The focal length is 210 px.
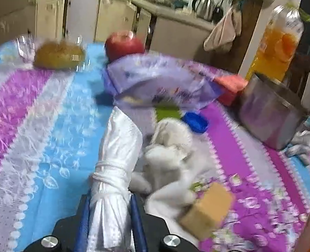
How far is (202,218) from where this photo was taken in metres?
0.155

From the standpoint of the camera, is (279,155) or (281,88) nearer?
(279,155)

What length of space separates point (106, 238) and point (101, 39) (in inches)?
112.54

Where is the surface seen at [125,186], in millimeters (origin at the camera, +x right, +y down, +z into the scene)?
(-15, 32, 109)

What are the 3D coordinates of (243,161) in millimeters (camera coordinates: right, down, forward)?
(129, 47, 284)

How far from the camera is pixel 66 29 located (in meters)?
2.419

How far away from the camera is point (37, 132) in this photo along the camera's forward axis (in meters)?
0.214

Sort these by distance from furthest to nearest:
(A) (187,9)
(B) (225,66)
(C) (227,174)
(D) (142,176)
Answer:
(A) (187,9) → (B) (225,66) → (C) (227,174) → (D) (142,176)

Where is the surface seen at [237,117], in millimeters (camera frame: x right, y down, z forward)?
(157, -19, 383)

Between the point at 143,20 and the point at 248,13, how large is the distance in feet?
2.546

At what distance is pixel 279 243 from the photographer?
0.622 feet

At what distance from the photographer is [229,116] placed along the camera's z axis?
1.240 ft

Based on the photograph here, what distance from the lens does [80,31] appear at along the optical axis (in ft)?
8.122

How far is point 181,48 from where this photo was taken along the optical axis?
1468mm

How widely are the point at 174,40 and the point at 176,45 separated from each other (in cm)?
3.5

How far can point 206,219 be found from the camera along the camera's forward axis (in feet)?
0.503

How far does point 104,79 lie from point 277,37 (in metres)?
0.401

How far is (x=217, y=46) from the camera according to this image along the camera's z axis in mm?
1314

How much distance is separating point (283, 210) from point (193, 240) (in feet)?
0.523

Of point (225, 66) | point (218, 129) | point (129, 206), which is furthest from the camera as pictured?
point (225, 66)

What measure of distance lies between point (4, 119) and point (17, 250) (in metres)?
0.166

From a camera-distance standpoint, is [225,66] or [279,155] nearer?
[279,155]

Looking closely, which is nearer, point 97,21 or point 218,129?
point 218,129
